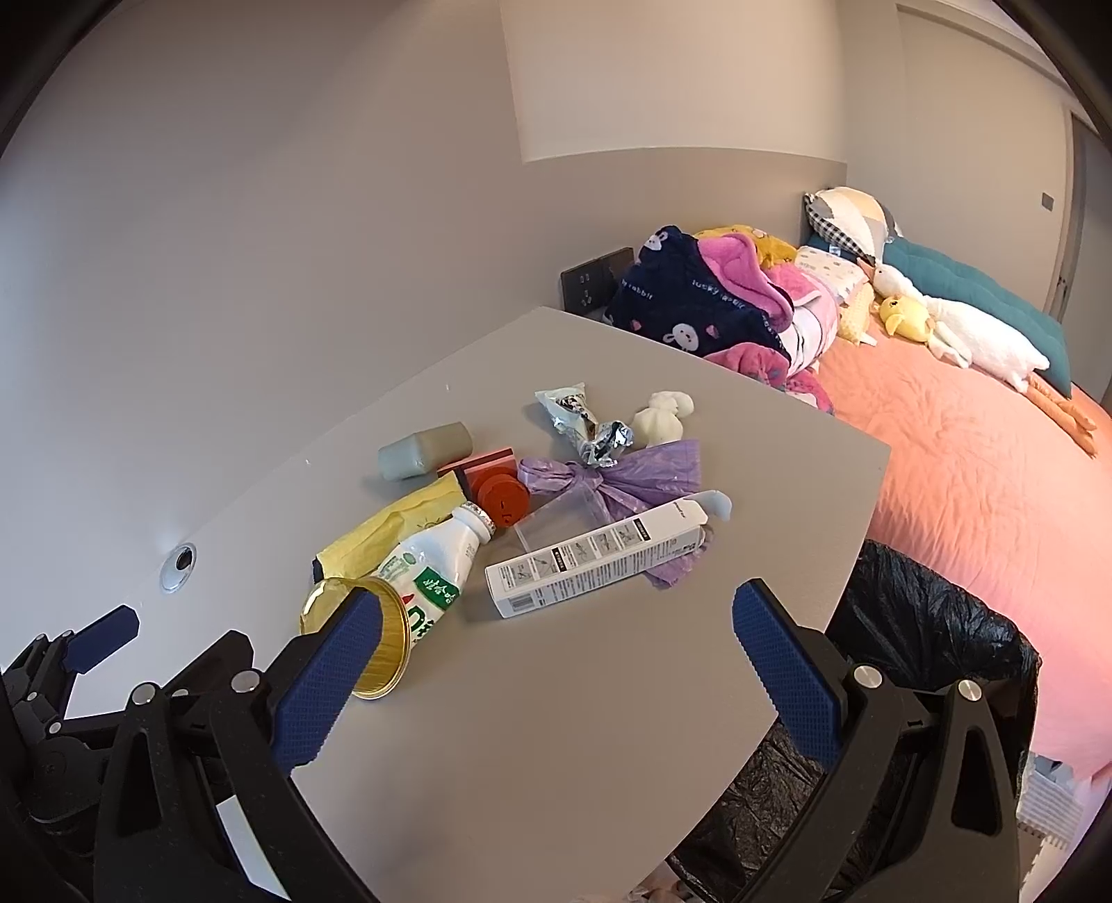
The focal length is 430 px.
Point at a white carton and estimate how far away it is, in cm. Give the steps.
Location: (569, 569)
Endpoints: (603, 527), (621, 579)
Size in pixels = √((621 - 603)² + (579 - 527)²) = 55 px
Physical size ≈ 3.6 cm
Depth = focal length × physical size / size in pixels = 430 × 3.6 / 55 = 28.1 cm
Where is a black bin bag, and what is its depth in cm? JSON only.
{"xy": [901, 619], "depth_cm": 34.0}
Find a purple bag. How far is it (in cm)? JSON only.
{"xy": [646, 478], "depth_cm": 31.2}
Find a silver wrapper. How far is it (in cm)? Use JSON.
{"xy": [600, 443], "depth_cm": 32.0}
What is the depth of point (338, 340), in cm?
40.1
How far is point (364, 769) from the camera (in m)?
0.192
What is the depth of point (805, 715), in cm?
6.4
